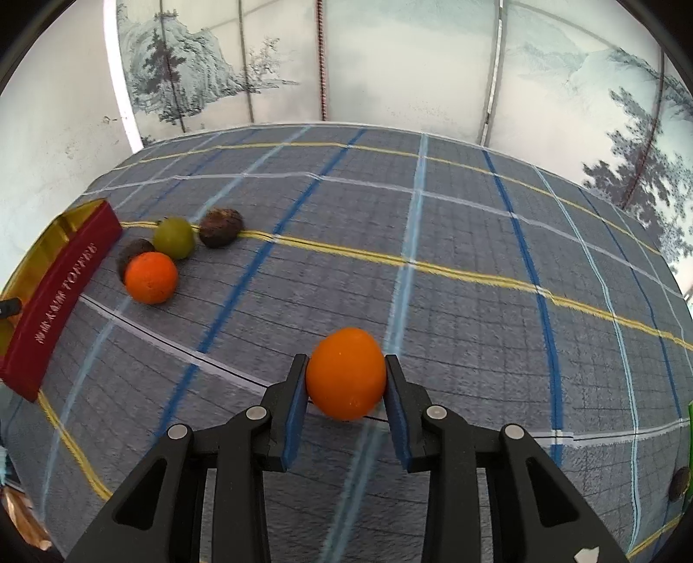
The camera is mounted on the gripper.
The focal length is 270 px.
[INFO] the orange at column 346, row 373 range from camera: 10 cm.
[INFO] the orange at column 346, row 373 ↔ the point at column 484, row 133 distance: 79 cm.
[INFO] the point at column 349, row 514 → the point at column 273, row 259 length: 17 cm.
